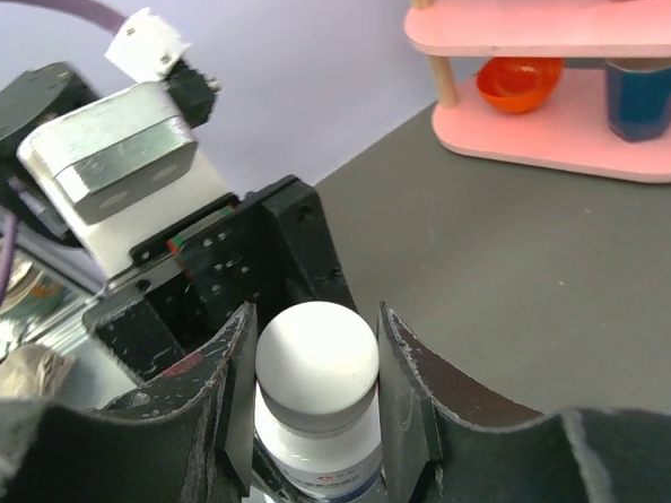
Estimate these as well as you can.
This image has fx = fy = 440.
If you stretched a string from point 486,83 straight to point 69,110, how long would it be? 584 millimetres
I'd like the distance from the camera to point 670,276. 463 millimetres
Can you tell how far point 482,139 is from the camera? 644 millimetres
What distance is point 486,83 from the camera at? 633 millimetres
Estimate the real-world distance between point 482,139 and point 507,10. 177 millimetres
Point 463,414 nearer to the lens than point 37,75? (yes/no) yes
Need depth of point 507,10 from the camera. 512 millimetres
